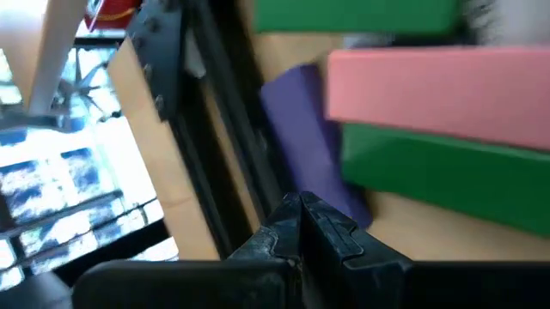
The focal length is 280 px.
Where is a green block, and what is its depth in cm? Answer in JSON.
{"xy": [485, 180], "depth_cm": 7.8}
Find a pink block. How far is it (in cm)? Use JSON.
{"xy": [465, 93], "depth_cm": 7.5}
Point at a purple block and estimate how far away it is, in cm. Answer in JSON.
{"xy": [308, 134], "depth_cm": 11.9}
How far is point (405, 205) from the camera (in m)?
0.113
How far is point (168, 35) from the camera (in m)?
0.152
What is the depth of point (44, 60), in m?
0.326
